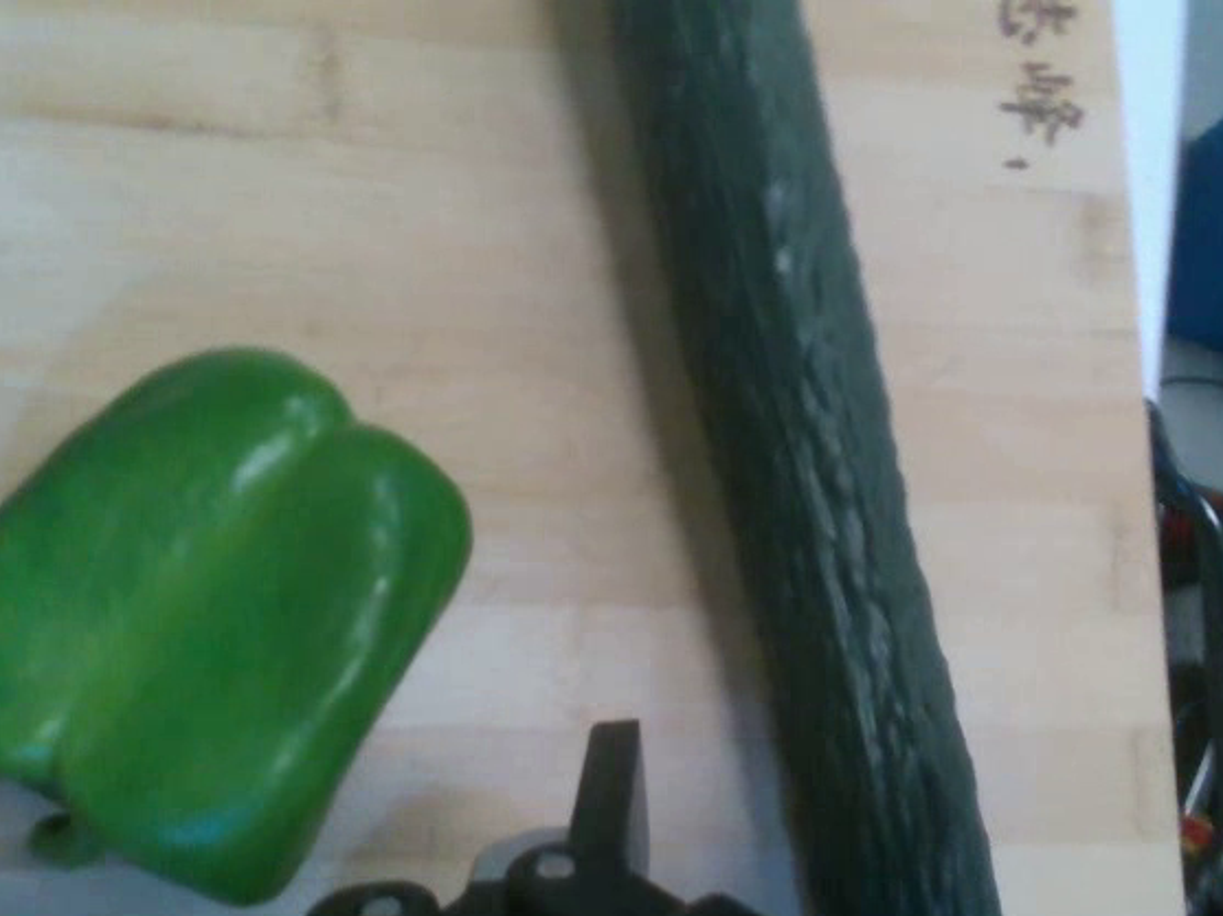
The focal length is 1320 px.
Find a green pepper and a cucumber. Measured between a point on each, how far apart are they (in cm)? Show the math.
Green pepper: at (214, 640), depth ~ 19.2 cm
Cucumber: at (828, 486), depth ~ 24.2 cm
Gap across the image ~ 9.7 cm
Depth gap = 24.2 - 19.2 = 5.0 cm
Total distance = sqrt(gap across the image**2 + depth gap**2) = sqrt(9.7**2 + 5.0**2) = 10.9 cm
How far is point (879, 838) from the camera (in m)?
0.23
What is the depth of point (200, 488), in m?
0.20
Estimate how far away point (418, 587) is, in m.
0.20
